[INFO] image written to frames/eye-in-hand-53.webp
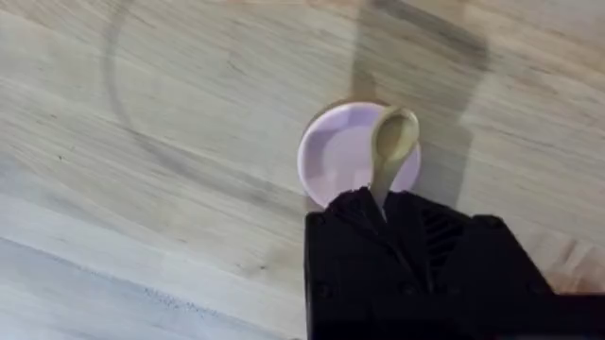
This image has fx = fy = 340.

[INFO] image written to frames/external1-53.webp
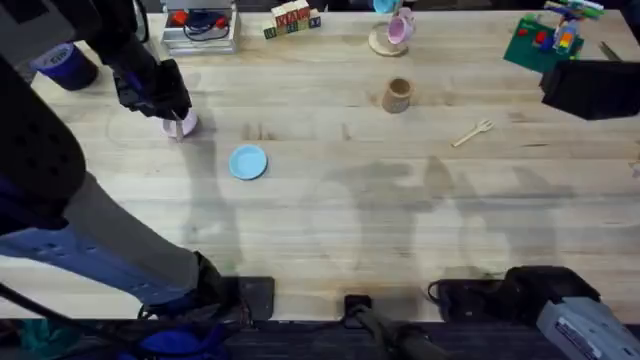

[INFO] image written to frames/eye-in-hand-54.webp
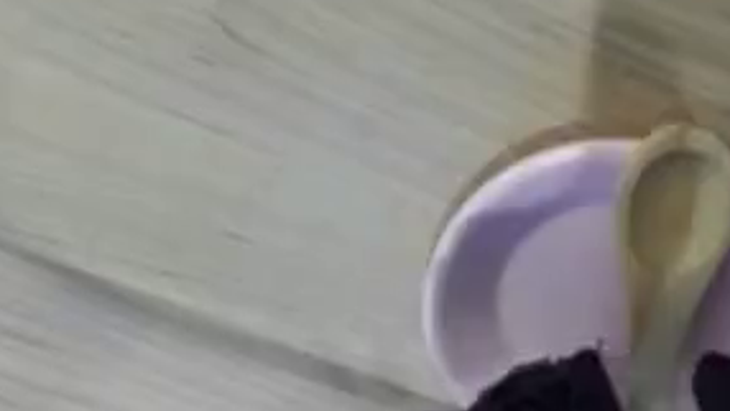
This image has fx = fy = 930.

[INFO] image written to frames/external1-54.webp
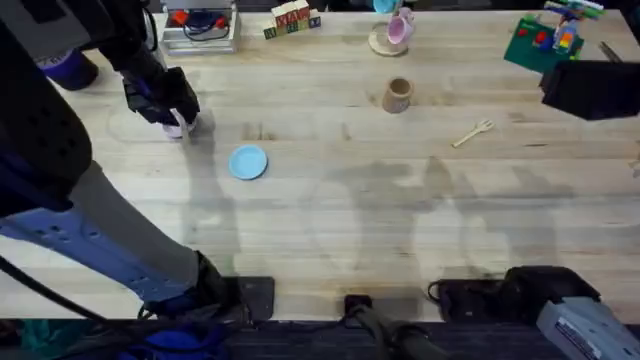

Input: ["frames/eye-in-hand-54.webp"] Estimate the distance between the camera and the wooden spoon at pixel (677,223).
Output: From the lens, the wooden spoon at pixel (677,223) is about 0.199 meters away.
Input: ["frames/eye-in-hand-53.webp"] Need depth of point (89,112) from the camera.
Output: From where the picture was taken, point (89,112) is about 0.236 meters away.
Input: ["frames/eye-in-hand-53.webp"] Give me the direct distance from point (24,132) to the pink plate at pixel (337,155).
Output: The distance of point (24,132) from the pink plate at pixel (337,155) is about 0.223 meters.
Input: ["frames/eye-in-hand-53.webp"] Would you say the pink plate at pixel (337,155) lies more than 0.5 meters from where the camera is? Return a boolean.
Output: False
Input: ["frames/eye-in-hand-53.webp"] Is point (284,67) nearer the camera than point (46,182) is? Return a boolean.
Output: True
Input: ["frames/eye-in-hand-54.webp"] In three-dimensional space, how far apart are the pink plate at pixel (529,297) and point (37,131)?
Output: Measured point to point, the pink plate at pixel (529,297) and point (37,131) are 0.116 meters apart.
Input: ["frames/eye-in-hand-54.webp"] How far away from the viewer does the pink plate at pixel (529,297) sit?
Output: The pink plate at pixel (529,297) sits 0.208 meters from the camera.
